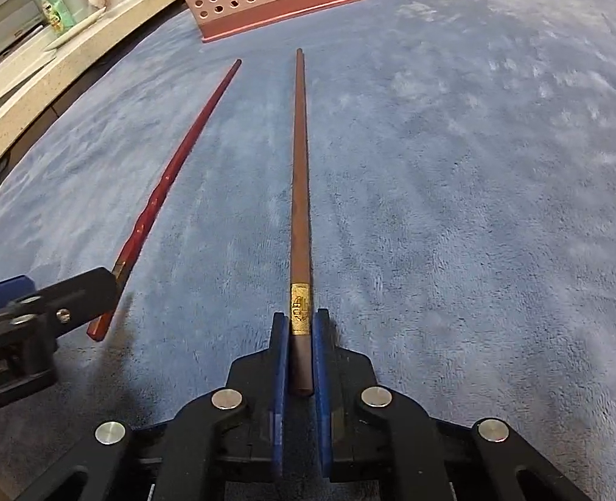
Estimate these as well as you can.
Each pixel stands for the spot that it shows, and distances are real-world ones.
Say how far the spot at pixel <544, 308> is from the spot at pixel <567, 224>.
About 3.7 centimetres.
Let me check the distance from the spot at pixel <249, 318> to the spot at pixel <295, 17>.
Somewhere around 31.9 centimetres.
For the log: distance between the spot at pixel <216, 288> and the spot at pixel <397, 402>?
It's about 9.2 centimetres.
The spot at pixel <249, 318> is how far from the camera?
I'd say 13.4 centimetres.
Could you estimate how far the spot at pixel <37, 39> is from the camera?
78.9 centimetres from the camera.
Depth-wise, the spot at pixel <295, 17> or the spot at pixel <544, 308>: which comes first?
The spot at pixel <544, 308> is the nearer one.
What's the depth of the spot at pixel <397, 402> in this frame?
Depth: 7.5 centimetres.
